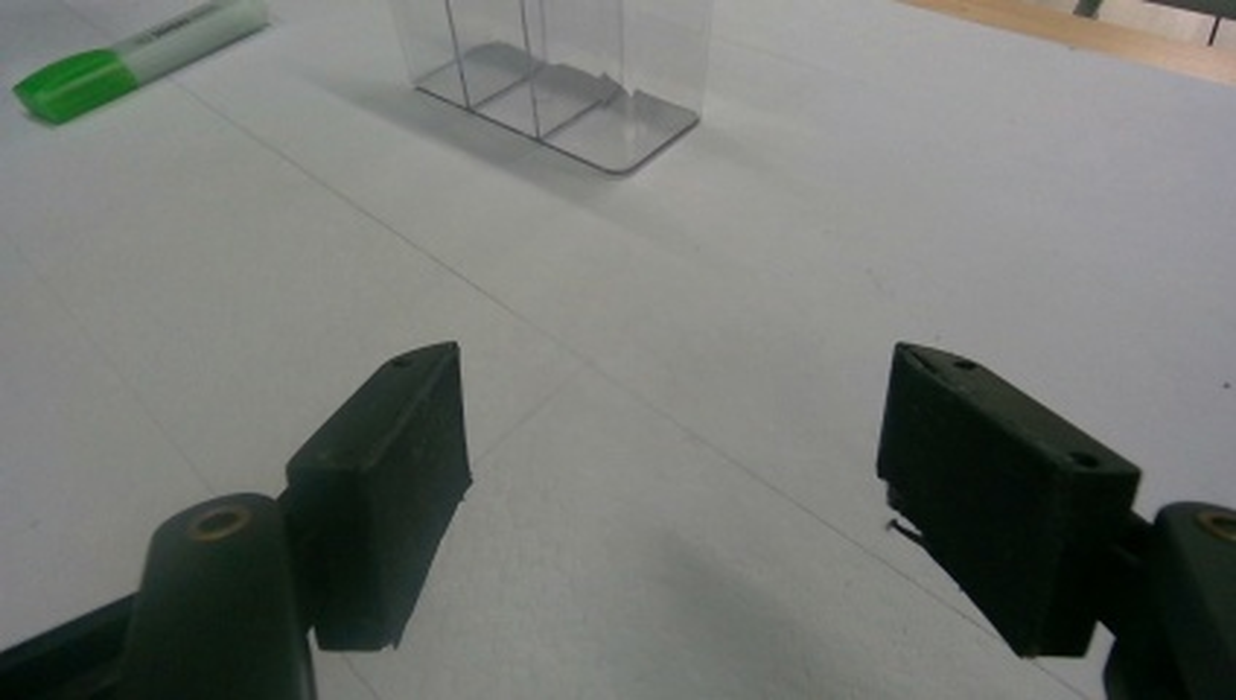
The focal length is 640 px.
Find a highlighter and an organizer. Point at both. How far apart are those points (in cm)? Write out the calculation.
Highlighter: pixel (88, 80), depth ≈ 28.0 cm
Organizer: pixel (581, 71), depth ≈ 23.1 cm
Offset in the image plane ≈ 22.3 cm
Depth offset = 28.0 - 23.1 = 4.9 cm
Total distance = √(offset in the image plane² + depth offset²) = √(22.3² + 4.9²) = 22.8 cm
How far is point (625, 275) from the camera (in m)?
0.209
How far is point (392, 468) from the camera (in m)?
0.071
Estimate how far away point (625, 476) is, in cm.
16.2
